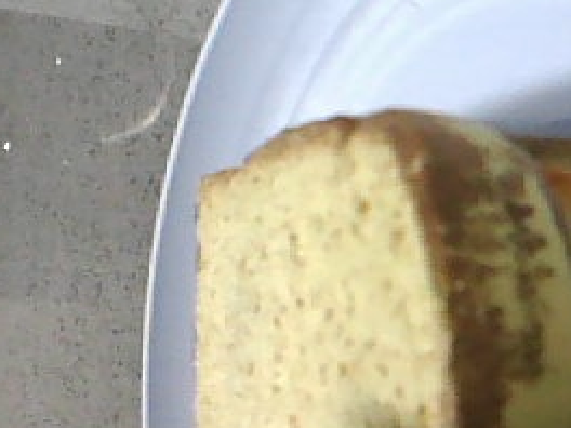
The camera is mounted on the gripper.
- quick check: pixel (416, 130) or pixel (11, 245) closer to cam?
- pixel (416, 130)
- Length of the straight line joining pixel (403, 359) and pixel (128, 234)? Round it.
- approximately 0.26 m
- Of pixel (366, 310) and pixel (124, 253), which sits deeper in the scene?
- pixel (124, 253)
